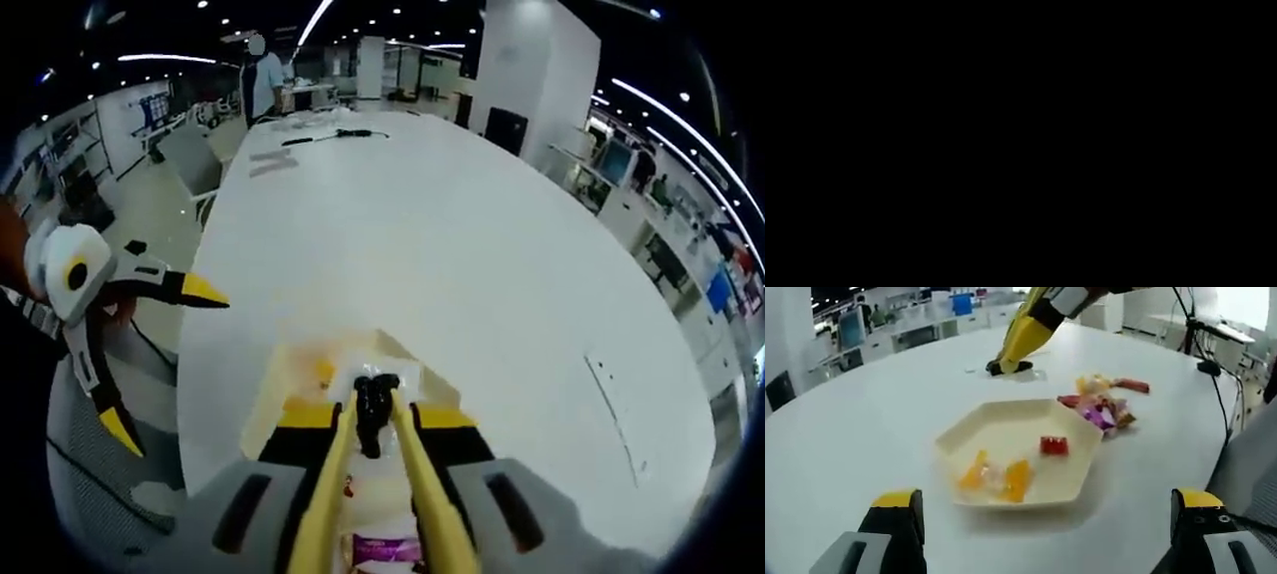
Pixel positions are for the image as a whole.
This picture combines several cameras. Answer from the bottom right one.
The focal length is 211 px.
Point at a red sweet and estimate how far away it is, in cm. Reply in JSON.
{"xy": [1053, 444], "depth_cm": 27.5}
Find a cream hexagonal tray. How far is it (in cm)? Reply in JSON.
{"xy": [979, 438], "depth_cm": 30.4}
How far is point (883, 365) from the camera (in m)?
0.712
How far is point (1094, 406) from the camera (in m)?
0.364
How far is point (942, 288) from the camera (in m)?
5.043
